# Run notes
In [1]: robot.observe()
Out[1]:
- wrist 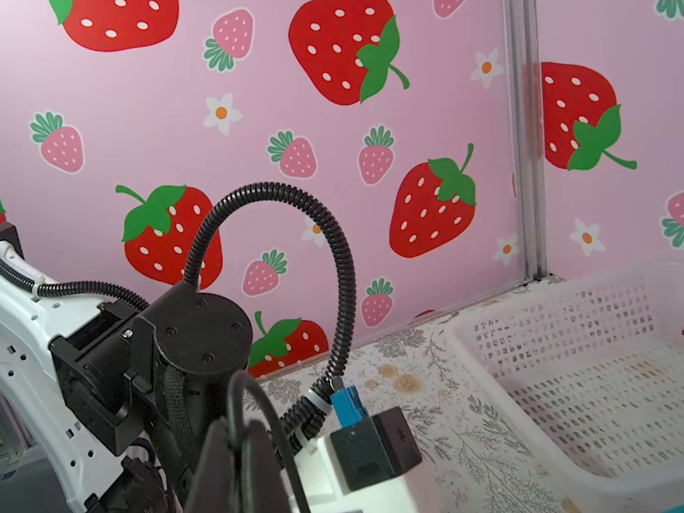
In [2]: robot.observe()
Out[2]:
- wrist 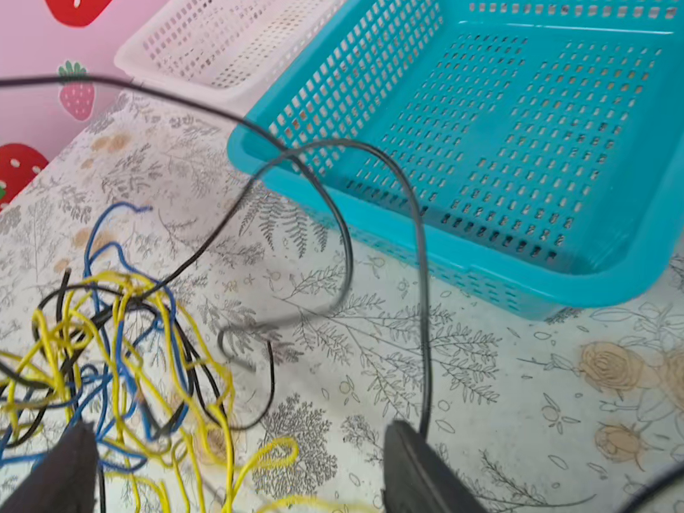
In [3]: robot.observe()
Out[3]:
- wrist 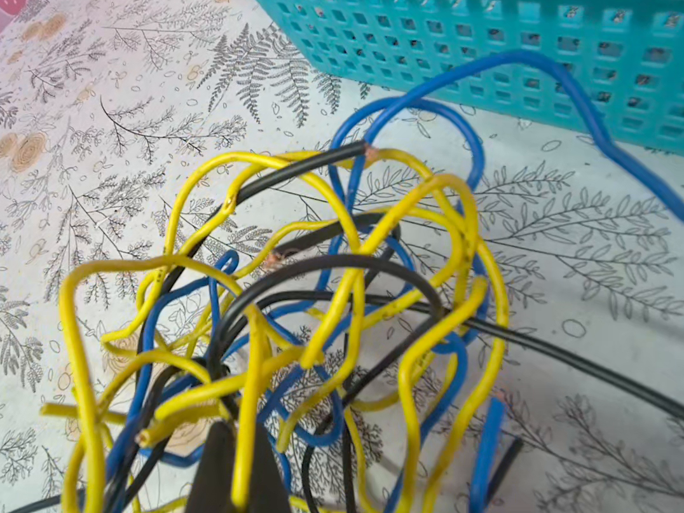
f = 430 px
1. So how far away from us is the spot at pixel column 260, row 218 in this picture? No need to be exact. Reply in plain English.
Somewhere near 0.22 m.
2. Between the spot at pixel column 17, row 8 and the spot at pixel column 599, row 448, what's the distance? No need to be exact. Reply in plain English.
Around 0.71 m, point to point.
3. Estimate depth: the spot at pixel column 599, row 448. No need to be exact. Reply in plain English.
0.16 m.
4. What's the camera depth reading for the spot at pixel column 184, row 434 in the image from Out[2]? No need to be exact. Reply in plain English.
I'd estimate 0.31 m.
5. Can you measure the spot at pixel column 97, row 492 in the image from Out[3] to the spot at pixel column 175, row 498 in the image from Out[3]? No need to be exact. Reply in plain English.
Roughly 0.12 m in a straight line.
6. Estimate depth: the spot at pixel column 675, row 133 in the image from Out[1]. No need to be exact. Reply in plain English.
0.66 m.
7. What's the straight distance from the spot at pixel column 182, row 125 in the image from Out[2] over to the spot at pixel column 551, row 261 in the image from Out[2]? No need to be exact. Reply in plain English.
The distance is about 0.44 m.
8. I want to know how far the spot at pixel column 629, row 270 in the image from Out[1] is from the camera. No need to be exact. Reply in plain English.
That's 0.71 m.
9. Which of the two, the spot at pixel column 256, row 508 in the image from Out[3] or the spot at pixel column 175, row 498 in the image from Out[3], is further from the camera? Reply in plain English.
The spot at pixel column 175, row 498 in the image from Out[3].
